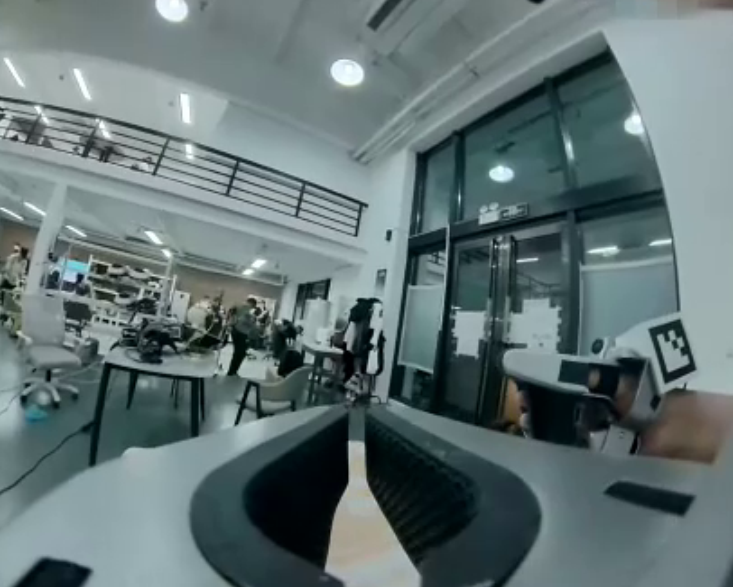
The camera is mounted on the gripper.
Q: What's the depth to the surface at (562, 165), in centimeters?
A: 250.3 centimeters
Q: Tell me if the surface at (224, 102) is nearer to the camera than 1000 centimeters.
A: Yes
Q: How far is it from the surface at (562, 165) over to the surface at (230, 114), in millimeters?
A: 5371 millimeters
